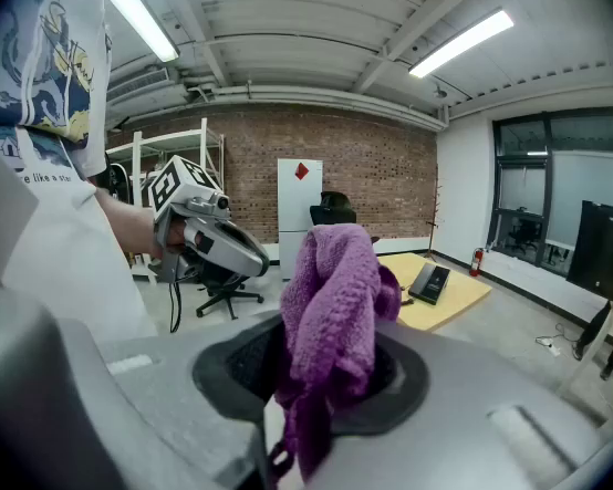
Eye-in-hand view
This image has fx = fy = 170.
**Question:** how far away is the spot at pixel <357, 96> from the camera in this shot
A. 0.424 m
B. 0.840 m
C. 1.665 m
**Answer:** C.

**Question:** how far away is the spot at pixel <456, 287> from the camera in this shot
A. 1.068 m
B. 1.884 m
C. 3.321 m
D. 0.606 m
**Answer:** D.

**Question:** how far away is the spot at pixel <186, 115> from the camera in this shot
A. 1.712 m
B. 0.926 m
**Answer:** A.

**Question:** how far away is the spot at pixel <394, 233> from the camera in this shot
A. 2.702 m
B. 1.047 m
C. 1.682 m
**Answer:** A.

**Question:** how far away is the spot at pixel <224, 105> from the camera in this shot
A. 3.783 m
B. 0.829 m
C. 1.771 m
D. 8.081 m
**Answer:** C.

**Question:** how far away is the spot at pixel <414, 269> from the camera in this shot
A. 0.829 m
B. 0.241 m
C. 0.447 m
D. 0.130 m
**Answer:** A.

